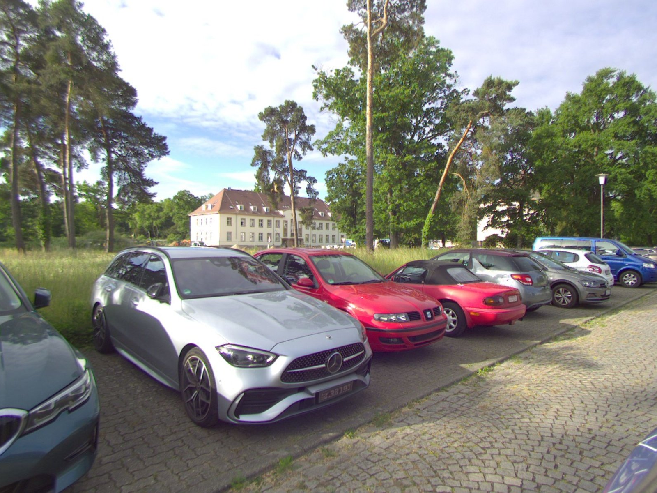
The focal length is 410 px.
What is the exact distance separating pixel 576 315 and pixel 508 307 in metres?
3.58

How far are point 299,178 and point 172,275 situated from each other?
57.0m

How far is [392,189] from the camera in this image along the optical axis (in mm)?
50190

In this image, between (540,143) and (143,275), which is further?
(540,143)

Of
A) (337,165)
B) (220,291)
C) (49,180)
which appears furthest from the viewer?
(337,165)

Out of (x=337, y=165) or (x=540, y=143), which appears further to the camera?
(x=337, y=165)

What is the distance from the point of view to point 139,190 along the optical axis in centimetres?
4440

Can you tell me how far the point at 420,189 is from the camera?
50.3 metres

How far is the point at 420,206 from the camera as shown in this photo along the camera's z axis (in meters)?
49.5

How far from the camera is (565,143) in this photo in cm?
5969

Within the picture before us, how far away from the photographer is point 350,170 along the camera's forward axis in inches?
2993

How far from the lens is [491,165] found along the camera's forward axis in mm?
46329

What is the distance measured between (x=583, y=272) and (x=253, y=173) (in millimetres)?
49860

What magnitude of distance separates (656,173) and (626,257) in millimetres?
50362

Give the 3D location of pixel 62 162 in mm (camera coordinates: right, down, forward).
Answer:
(-25920, -7847, 39280)

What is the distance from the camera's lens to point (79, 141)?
3804 cm

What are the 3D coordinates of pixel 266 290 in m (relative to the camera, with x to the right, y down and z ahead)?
(-0.72, 0.49, 4.70)

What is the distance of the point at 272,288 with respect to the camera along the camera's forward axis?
4.89 meters

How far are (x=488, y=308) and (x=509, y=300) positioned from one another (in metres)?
0.64

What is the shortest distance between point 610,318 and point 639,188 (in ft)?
190

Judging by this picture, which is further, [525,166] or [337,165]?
[337,165]

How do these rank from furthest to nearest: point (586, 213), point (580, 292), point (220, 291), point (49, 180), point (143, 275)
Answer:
point (586, 213)
point (49, 180)
point (580, 292)
point (143, 275)
point (220, 291)

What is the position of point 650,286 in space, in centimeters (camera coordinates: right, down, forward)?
(1256, 151, 1604)
